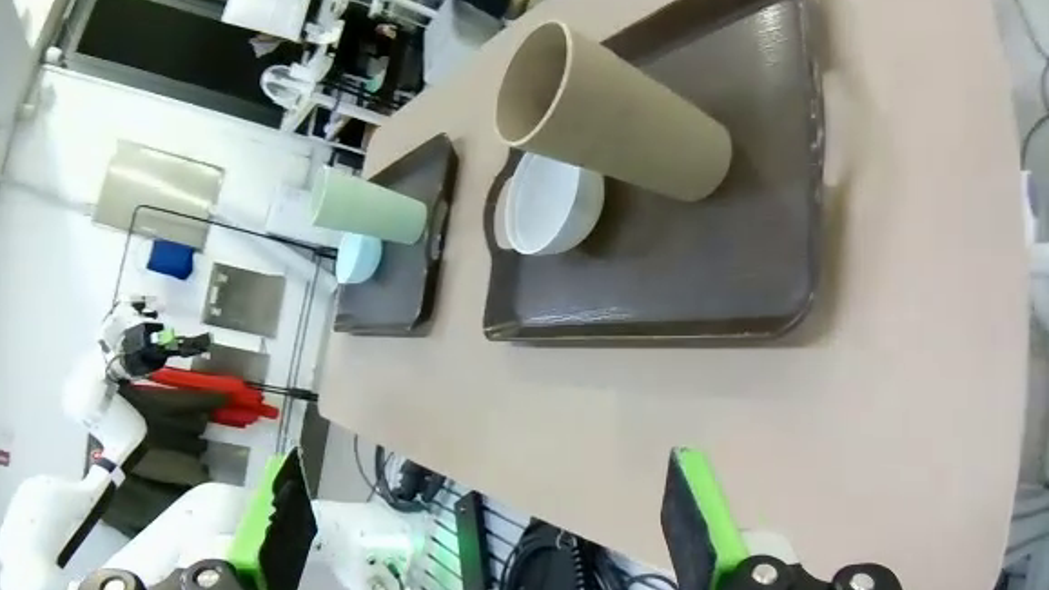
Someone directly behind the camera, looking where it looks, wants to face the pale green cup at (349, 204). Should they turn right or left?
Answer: Left
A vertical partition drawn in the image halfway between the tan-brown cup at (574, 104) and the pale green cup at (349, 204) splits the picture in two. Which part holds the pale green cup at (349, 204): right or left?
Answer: Left
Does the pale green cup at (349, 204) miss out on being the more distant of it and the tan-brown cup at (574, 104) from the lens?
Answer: No
